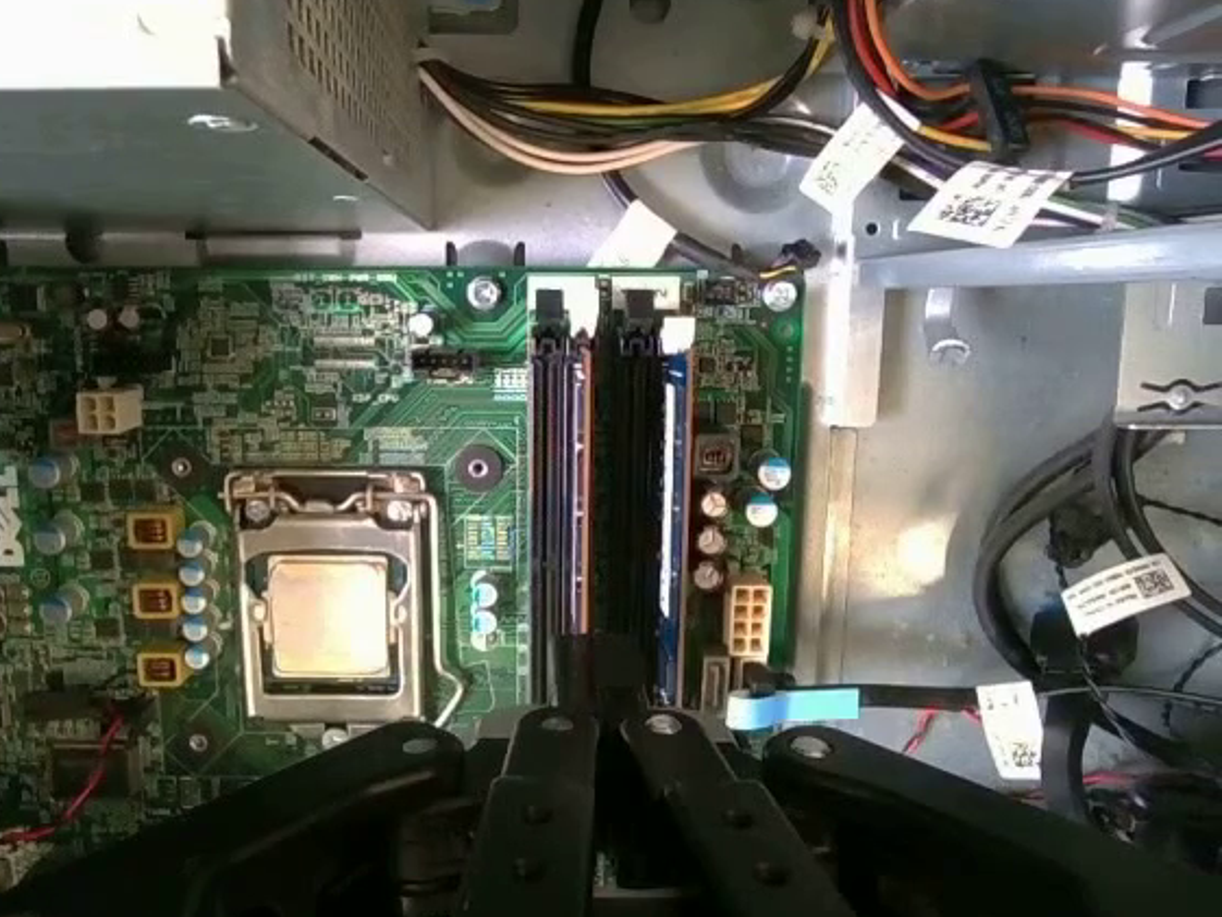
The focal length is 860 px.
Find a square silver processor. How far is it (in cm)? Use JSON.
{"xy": [330, 602], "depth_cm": 21.7}
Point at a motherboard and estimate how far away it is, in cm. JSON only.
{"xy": [266, 515], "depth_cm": 21.7}
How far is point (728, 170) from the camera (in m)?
0.22
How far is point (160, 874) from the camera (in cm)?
8.3
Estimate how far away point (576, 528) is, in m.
0.20
